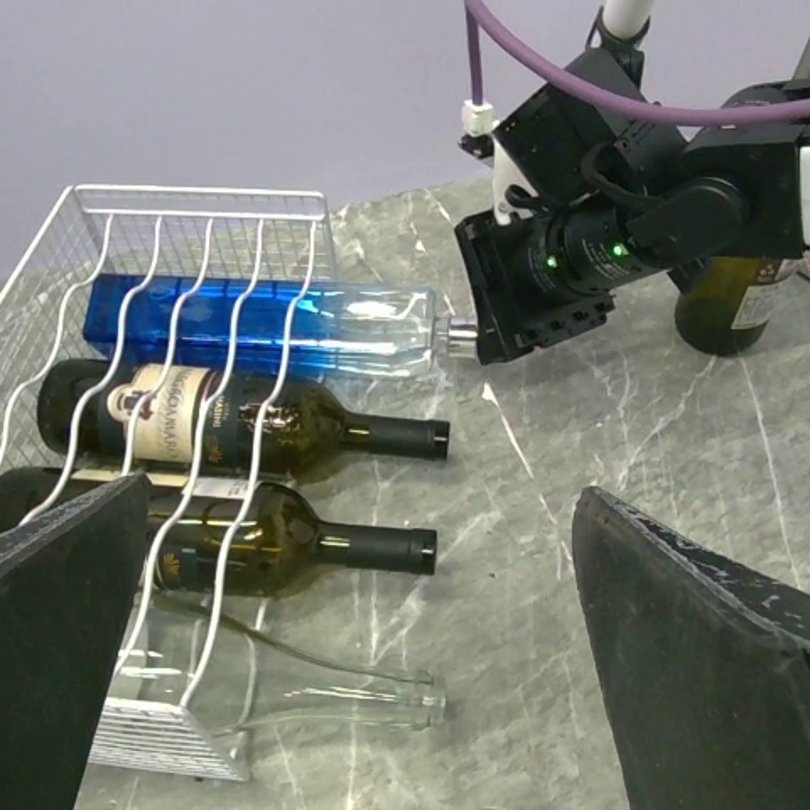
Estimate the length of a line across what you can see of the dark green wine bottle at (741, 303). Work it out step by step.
Real size ≈ 6.4 cm
Endpoints: (698, 281), (770, 318)
Size in pixels = √((770 - 698)² + (318 - 281)²) = 81 px
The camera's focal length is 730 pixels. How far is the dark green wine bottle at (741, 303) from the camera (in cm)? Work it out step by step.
Depth = focal length × real size / size in pixels = 730 × 6.4 / 81 = 57.7 cm
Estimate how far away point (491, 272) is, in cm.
48.2
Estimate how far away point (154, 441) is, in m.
0.507
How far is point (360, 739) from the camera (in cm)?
44.0
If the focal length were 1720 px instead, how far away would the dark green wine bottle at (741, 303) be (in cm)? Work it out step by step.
Depth = focal length × real size / size in pixels = 1720 × 6.4 / 81 = 135.9 cm
